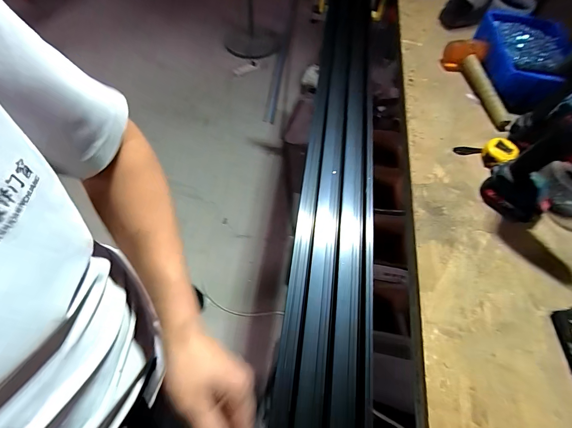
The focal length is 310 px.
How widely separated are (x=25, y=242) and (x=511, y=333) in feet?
2.084

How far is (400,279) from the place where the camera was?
3.419 feet

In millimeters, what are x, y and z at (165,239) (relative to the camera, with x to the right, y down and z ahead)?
(-134, 28, 347)

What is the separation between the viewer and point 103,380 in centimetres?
31.3

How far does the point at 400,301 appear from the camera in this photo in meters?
1.065

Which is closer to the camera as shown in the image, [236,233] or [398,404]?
[398,404]

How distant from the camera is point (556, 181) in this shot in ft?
2.164

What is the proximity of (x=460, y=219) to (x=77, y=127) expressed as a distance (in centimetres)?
62.7

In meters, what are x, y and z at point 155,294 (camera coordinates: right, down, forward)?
(-0.140, 0.087, 0.336)

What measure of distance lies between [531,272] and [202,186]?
1.483 metres

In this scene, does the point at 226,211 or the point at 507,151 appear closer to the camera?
the point at 507,151

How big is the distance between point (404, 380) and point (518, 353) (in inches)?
14.77

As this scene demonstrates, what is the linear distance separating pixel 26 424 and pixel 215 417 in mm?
147

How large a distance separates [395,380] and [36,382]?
79.4 cm

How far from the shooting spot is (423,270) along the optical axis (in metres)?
0.549

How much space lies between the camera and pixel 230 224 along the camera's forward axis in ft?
5.248

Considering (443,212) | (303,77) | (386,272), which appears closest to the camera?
(443,212)

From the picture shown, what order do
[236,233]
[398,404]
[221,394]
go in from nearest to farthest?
[221,394] → [398,404] → [236,233]

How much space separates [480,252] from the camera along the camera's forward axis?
22.77 inches

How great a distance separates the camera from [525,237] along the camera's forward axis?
23.77 inches

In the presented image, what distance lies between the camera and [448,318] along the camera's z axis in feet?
1.684

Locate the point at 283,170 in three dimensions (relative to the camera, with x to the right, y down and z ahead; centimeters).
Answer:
(-1.3, -25.7, 187.0)

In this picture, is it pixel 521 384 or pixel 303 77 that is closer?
pixel 521 384
